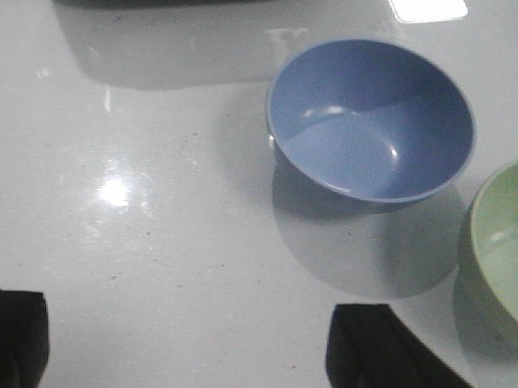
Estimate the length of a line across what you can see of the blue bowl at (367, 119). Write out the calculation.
Real span ≈ 13.0 cm
Edge pixels: (290, 60), (451, 181)
Apparent span = √((451 − 290)² + (181 − 60)²) = 201 px
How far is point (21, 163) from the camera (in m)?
0.358
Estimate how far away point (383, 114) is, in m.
0.373
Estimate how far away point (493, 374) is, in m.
0.299
